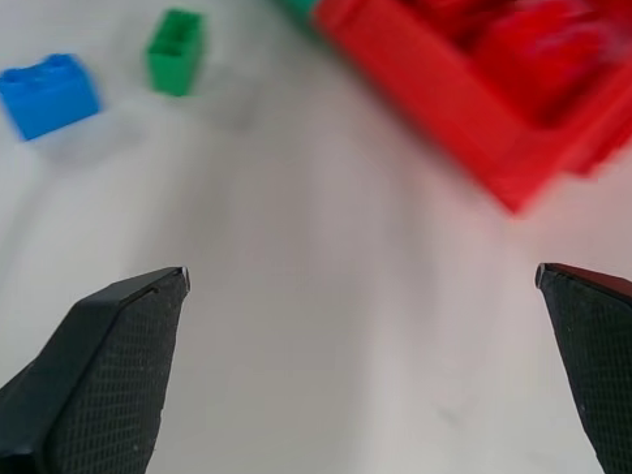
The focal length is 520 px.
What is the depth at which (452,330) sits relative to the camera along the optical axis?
0.586 feet

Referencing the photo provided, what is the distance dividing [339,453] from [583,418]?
0.088 metres

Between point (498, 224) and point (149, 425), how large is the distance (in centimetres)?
16.1

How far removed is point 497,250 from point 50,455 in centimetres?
17.3

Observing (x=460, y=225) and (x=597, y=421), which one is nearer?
(x=597, y=421)

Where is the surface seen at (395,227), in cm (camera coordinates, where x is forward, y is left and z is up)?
(20.1, -3.1, 0.4)

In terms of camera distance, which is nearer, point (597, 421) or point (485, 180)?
point (597, 421)

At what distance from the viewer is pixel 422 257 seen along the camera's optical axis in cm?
19.4

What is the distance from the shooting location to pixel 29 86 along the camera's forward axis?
192mm

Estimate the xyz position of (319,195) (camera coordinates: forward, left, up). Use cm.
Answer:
(20.7, -0.2, 1.6)

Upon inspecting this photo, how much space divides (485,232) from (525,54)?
0.068 m

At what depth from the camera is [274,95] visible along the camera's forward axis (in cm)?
23.6

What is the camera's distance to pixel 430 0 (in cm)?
20.1

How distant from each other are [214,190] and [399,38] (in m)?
0.095

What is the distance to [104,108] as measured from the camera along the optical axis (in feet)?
0.745

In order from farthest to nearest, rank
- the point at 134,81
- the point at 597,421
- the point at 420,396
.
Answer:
the point at 134,81, the point at 420,396, the point at 597,421

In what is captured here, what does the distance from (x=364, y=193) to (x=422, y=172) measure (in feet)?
0.093

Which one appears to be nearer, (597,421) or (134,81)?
(597,421)

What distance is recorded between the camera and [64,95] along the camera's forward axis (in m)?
0.198

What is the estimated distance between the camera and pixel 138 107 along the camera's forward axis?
0.229 m

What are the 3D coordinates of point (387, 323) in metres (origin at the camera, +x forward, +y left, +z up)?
(0.179, -0.025, -0.030)

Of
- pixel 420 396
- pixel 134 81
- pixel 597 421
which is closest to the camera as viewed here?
pixel 597 421

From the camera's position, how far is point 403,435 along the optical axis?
159 mm
